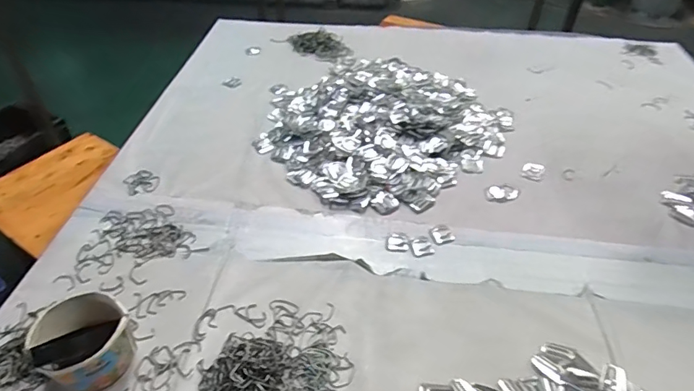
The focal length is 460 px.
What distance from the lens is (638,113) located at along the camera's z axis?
94.9 centimetres

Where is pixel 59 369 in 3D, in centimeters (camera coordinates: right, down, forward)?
(-28.1, 17.0, 45.2)

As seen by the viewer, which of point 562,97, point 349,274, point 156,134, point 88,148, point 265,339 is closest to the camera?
point 265,339

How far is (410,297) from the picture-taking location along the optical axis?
0.62 meters

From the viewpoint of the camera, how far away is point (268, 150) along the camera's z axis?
84.3 cm

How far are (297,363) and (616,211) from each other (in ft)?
1.81

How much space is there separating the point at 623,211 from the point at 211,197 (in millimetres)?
663

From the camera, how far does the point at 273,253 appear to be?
66.2cm

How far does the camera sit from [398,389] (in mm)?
525

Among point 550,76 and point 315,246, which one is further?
point 550,76

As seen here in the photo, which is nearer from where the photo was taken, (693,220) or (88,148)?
(693,220)

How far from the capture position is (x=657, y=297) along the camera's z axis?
0.63 metres

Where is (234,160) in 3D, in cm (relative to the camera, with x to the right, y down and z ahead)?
(-20.1, -6.2, 82.7)

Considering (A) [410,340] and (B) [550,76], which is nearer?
(A) [410,340]

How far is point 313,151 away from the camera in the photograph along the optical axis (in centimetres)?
82.4

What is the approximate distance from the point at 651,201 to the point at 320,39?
0.79 metres

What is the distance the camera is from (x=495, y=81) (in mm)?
1055

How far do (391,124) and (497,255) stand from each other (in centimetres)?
29.9

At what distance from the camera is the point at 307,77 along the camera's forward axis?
3.414ft

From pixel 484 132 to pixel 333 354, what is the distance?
52.6cm

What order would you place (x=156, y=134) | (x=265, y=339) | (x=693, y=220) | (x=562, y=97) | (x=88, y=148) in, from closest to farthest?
(x=265, y=339), (x=693, y=220), (x=156, y=134), (x=562, y=97), (x=88, y=148)

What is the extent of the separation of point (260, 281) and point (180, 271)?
0.369 feet

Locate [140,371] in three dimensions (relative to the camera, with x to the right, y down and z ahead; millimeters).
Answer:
(-235, 201, 527)
